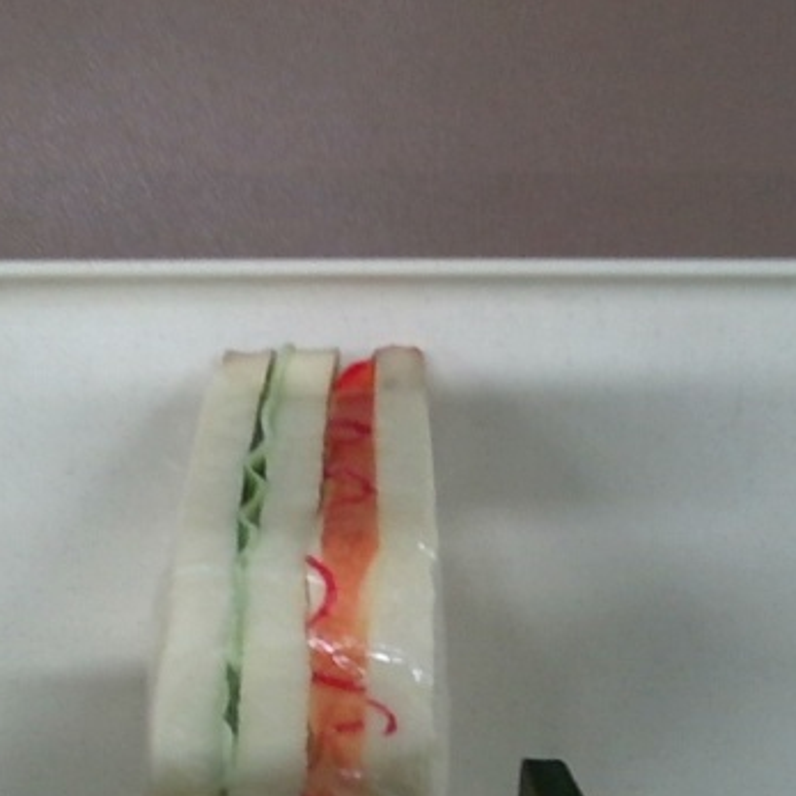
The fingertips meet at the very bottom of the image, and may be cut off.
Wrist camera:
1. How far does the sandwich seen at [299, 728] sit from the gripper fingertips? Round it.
~3 centimeters
